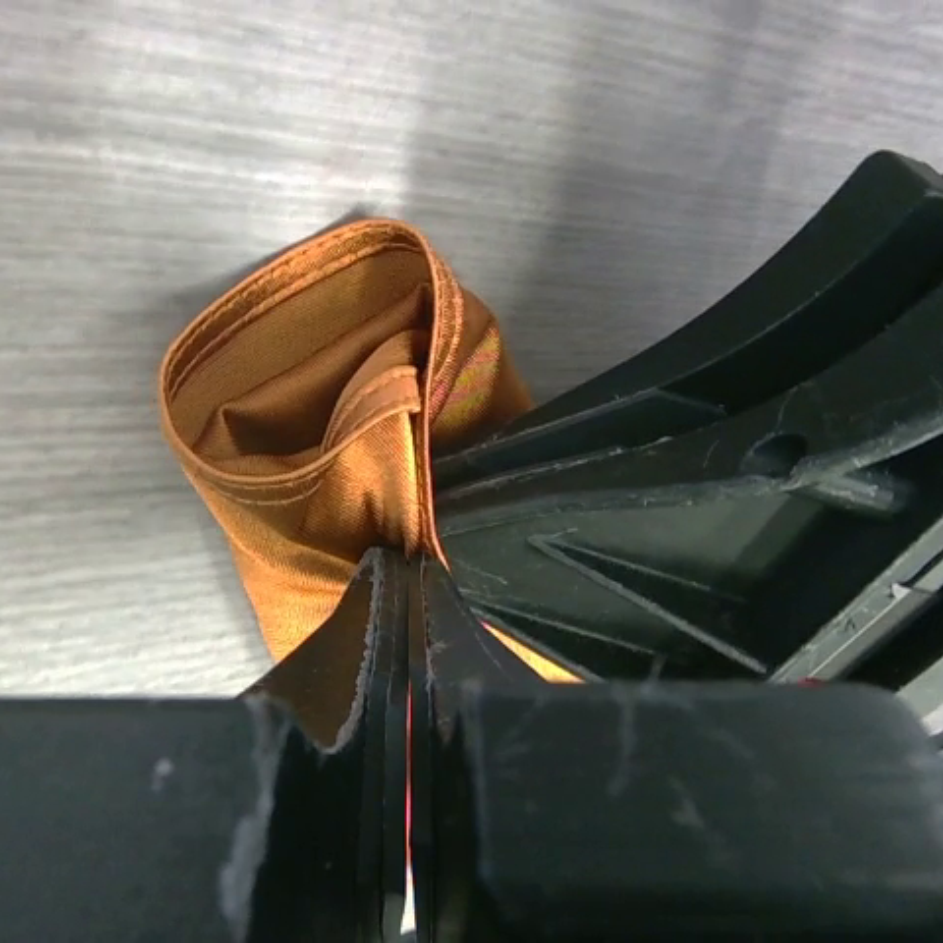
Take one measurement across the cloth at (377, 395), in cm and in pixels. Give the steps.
Actual size: about 6.8 cm
Edge pixels: (207, 504), (494, 321)
Size in the image = sqrt((494 - 207)^2 + (504 - 321)^2) = 340 px
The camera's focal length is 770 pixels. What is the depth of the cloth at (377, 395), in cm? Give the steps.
Distance = focal length * actual size / size in the image = 770 * 6.8 / 340 = 15.4 cm
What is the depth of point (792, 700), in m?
0.034
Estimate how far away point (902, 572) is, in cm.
12.1
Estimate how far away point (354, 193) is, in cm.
14.6
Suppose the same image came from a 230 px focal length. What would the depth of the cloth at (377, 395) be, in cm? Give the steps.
Distance = focal length * actual size / size in the image = 230 * 6.8 / 340 = 4.6 cm
